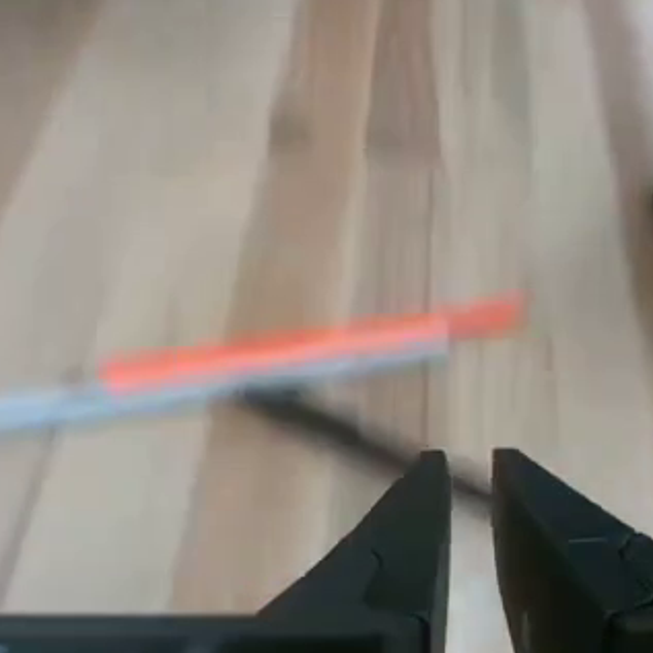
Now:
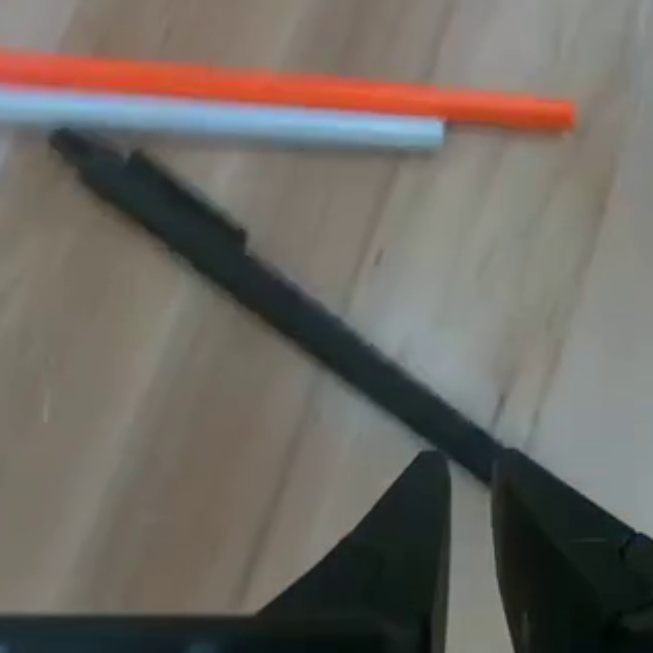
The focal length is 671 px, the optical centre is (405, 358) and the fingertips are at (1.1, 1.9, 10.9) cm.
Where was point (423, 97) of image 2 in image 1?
[429, 321]
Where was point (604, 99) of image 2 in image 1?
[529, 300]
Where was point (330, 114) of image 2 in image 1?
[382, 346]
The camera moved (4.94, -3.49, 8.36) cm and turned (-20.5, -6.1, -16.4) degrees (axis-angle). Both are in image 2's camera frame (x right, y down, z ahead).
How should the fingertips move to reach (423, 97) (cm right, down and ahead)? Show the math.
Match in image 1: (429, 321)
Lens distortion: small
Without the rotation = (429, 321) rotated by (20.5, 6.1, 16.4) degrees = (553, 86)
Disparity in x = 553 − 423 = 130 px
Pixels from centre = 553 − 405 = 148 px
Depth = (focal length × move right − pixels from centre × move ahead) / disparity = (671 × 4.94 − 148 × 8.36) / 130 = (3314.74 − 1237.28) / 130 = 2077.46 / 130 = 16.0 cm
Right of the camera = (x − centre x) × depth / focal length = (423 − 405) × 16.0 / 671 = 0.4 cm
Down from the camera = (y − centre y) × depth / focal length = (97 − 358) × 16.0 / 671 = -6.2 cm
Offset = (right, down, depth) − fingertips = (0.4, -6.2, 16.0) − (1.1, 1.9, 10.9) = (-0.7, -8.1, 5.1) cm
Between the fingers? no
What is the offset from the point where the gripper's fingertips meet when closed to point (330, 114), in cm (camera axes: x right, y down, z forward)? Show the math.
Match in image 1: (382, 346)
Lens distortion: small
Without the rotation = (382, 346) rotated by (20.5, 6.1, 16.4) degrees = (495, 100)
Disparity in x = 495 − 330 = 165 px
Pixels from centre = 495 − 405 = 90 px
Depth = (focal length × move right − pixels from centre × move ahead) / disparity = (671 × 4.94 − 90 × 8.36) / 165 = (3314.74 − 752.4) / 165 = 2562.34 / 165 = 15.5 cm
Right of the camera = (x − centre x) × depth / focal length = (330 − 405) × 15.5 / 671 = -1.7 cm
Down from the camera = (y − centre y) × depth / focal length = (114 − 358) × 15.5 / 671 = -5.6 cm
Offset = (right, down, depth) − fingertips = (-1.7, -5.6, 15.5) − (1.1, 1.9, 10.9) = (-2.8, -7.5, 4.6) cm
Between the fingers? no
